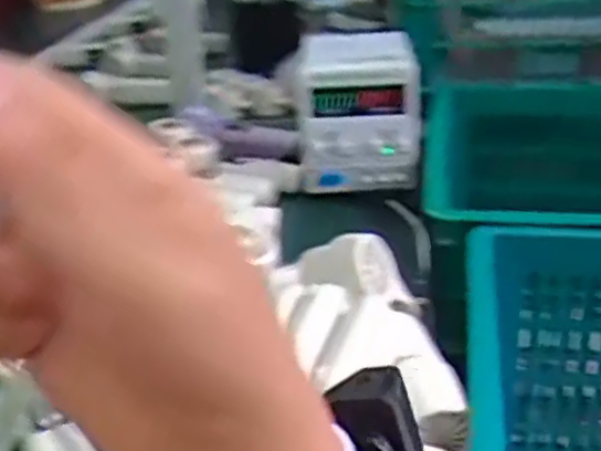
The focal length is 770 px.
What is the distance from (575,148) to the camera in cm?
103.8

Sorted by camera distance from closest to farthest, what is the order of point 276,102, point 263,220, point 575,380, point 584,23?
1. point 575,380
2. point 263,220
3. point 584,23
4. point 276,102

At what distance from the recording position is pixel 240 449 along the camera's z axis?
19.5cm

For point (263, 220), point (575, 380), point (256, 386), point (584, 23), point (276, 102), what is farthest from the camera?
point (276, 102)

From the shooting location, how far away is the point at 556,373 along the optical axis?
0.735 meters

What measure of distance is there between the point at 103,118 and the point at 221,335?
0.058 m

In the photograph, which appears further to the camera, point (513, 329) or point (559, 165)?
point (559, 165)

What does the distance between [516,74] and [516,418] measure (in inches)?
20.82

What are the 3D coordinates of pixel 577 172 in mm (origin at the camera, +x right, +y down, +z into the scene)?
(390, -74, 1068)

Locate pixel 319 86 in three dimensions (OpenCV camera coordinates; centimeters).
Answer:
(2.1, -15.1, 83.5)

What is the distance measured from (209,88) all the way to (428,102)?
391 millimetres

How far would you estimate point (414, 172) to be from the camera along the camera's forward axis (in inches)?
33.73

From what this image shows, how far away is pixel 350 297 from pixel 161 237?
0.368 meters

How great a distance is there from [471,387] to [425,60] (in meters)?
0.476

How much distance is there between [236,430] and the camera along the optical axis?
0.629 ft

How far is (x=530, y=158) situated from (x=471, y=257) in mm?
395

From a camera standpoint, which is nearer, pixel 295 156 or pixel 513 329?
pixel 513 329

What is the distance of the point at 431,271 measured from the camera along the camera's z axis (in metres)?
0.708

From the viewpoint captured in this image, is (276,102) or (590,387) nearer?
(590,387)

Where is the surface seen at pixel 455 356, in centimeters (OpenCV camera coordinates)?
(15.5, 13.0, 75.9)

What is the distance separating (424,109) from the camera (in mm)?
1045

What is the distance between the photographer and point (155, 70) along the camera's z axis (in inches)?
55.59

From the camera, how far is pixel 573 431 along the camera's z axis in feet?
2.525
